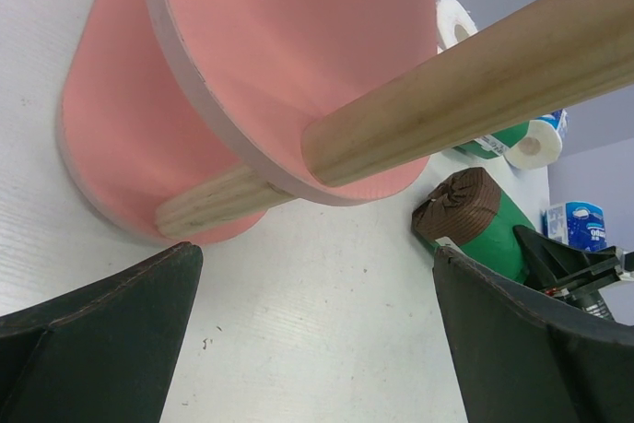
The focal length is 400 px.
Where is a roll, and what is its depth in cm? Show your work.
Position in the image: (535, 151)
Edges: (521, 168), (566, 111)
Size in pixels = √((566 - 521)² + (168 - 111)²) = 73 px
True size ≈ 13.7 cm
Distance from the camera = focal length · true size / size in pixels = 400 · 13.7 / 73 = 75.1 cm
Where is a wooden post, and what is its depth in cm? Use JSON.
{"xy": [608, 31], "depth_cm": 8.9}
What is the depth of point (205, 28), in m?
0.15
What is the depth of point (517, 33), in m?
0.10
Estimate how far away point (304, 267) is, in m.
0.40
